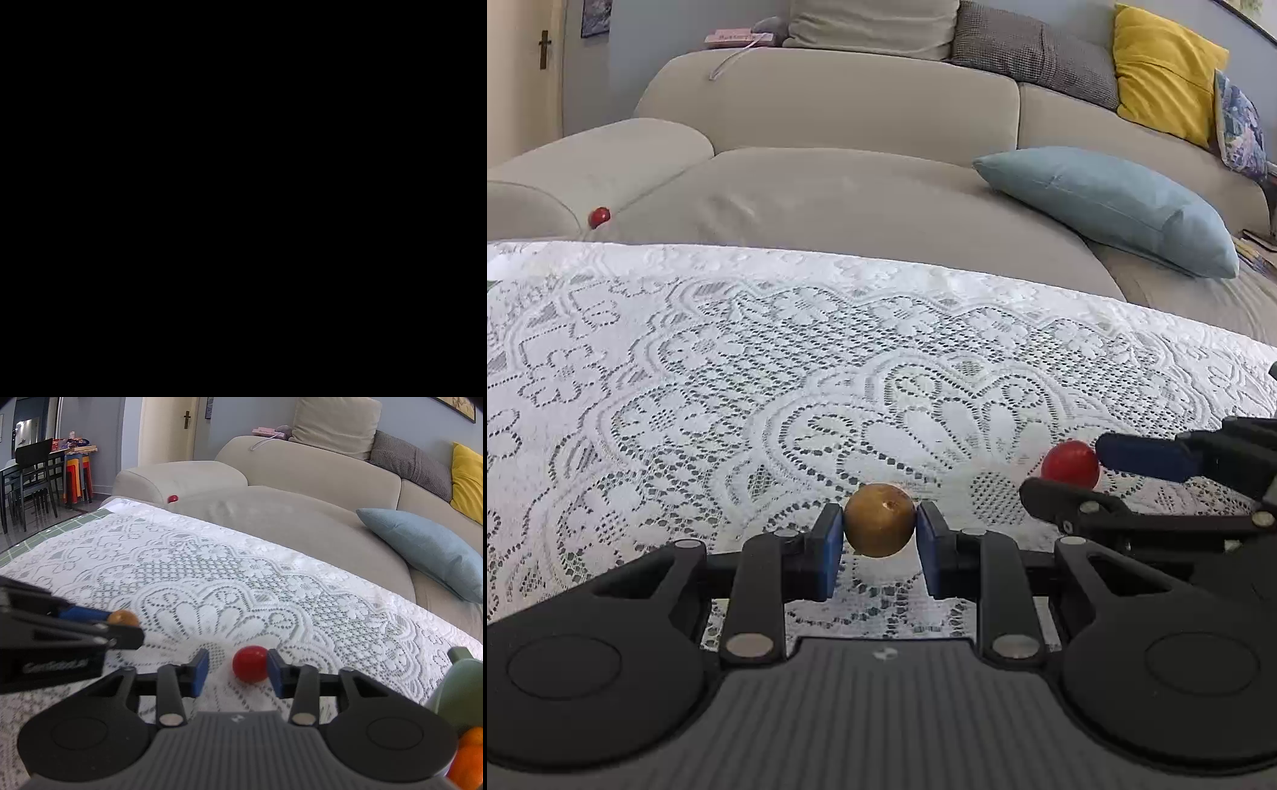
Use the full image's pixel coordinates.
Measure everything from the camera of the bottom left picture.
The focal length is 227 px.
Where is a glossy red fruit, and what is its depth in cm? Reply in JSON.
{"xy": [250, 663], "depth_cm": 16.7}
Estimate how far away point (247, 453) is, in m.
1.028
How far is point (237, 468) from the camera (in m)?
1.073
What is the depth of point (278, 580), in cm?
31.2
